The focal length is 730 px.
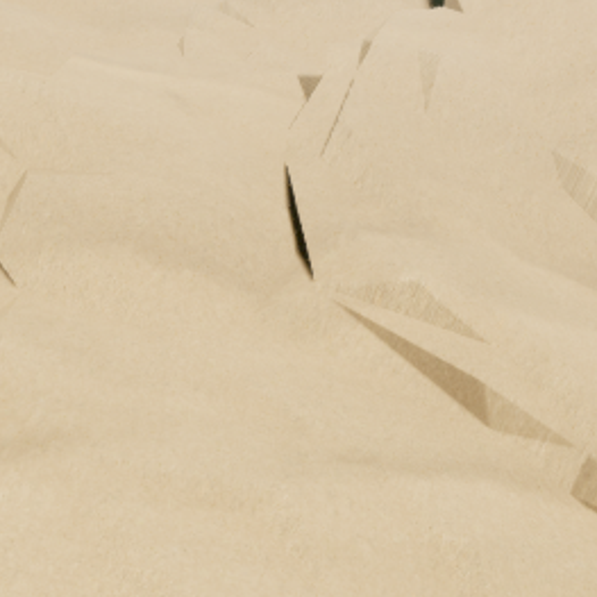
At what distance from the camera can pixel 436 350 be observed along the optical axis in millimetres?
3016

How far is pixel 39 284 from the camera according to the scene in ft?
9.90

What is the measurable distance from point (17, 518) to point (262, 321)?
4.31 ft

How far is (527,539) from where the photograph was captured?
267cm

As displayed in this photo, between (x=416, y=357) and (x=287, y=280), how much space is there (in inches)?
27.6

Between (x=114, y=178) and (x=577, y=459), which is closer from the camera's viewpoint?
(x=577, y=459)

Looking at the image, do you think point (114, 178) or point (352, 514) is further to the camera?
point (114, 178)

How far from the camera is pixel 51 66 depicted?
4.54 metres

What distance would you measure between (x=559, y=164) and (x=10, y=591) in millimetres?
3391

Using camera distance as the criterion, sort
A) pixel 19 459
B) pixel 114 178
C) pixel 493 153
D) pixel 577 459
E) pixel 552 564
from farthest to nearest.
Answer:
pixel 493 153 > pixel 114 178 > pixel 577 459 > pixel 552 564 > pixel 19 459

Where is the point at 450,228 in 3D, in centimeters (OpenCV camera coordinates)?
(76, -36, 355)

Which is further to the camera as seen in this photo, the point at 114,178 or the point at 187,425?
the point at 114,178

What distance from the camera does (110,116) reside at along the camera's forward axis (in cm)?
363

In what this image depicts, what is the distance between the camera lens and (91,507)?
233 cm

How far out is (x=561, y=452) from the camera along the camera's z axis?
306 cm

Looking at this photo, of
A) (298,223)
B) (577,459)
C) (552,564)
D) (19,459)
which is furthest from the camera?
(298,223)

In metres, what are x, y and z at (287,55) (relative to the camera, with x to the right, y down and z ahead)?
(-0.07, -1.61, 4.71)

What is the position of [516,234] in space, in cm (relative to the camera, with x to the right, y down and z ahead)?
(115, -34, 377)

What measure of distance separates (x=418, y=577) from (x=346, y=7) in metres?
4.00

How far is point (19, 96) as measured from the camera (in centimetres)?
364

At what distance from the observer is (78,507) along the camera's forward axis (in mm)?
2329

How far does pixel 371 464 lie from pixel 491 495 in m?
0.48

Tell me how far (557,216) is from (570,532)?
5.78 ft
